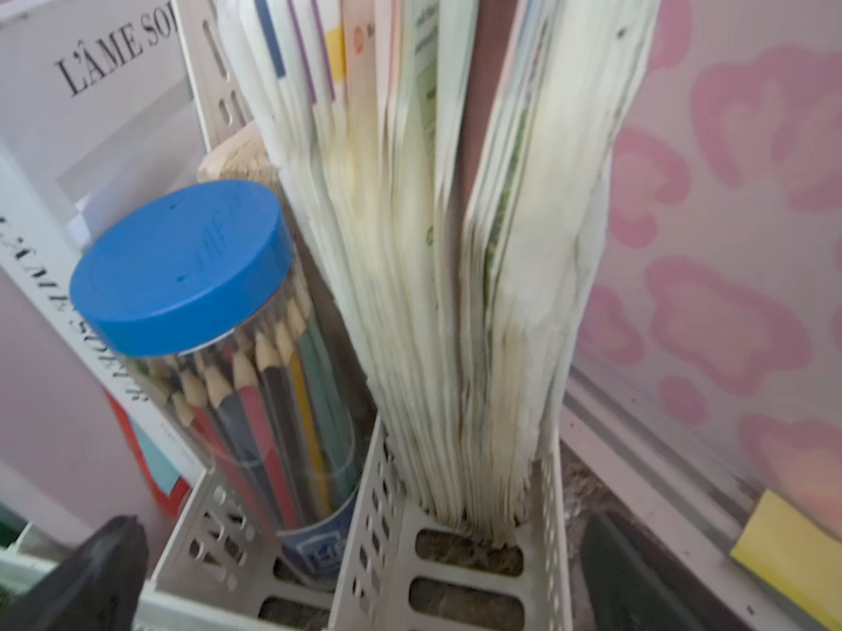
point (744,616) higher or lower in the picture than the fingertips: Lower.
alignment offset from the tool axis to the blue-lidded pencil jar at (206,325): Left by 4.2cm, then up by 2.3cm.
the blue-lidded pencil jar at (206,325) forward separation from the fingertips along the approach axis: 4.4cm.
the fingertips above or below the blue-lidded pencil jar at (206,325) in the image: Below.
